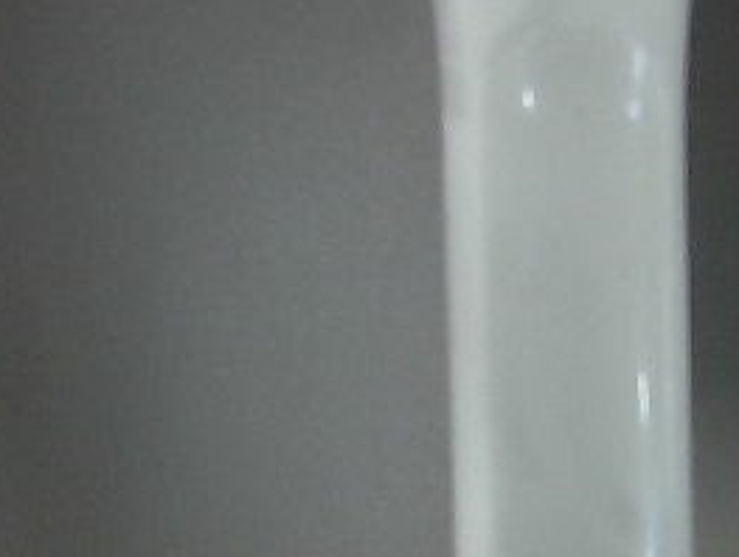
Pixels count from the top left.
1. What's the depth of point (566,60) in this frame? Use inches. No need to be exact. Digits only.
5
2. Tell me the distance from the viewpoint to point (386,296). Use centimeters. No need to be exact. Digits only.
22
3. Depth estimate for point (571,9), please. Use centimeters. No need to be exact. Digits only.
12
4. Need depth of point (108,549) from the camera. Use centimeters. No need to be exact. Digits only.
24
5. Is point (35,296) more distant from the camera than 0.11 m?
yes
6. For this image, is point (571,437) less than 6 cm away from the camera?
no
